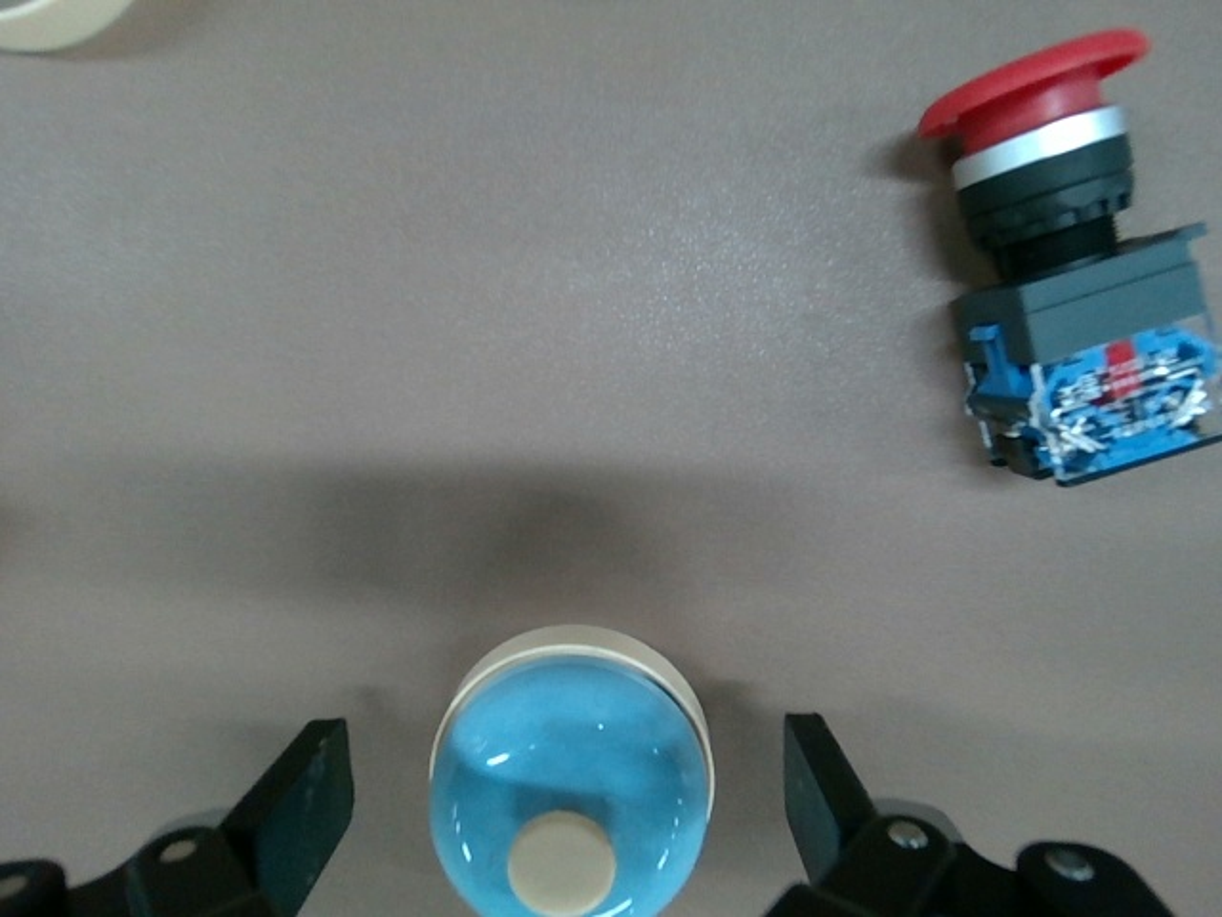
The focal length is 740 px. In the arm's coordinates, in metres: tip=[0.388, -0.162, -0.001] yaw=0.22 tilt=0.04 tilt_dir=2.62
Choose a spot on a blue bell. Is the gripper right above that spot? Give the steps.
Blue bell: at (571, 786)
Where the gripper would land: (566, 730)
Gap right in the image: about 0.004 m
Gap up in the image: about 0.002 m
Image right, in the arm's axes = (cos(yaw), sin(yaw)) = (cos(0.22), sin(0.22)) = (0.976, 0.218)
Image up, in the arm's axes = (-sin(yaw), cos(yaw)) = (-0.218, 0.976)
Move = gap right * image right + gap up * image up = 0.004 * (0.976, 0.218) + 0.002 * (-0.218, 0.976) = (0.003, 0.003) m
New position = tip + move = (0.388, -0.162) + (0.003, 0.003) = (0.391, -0.159) m
Distance to move = sqrt(0.003^2 + 0.003^2) = 0.004 m
Lined up (within 0.02 m)? 0.004 < 0.02, so yes
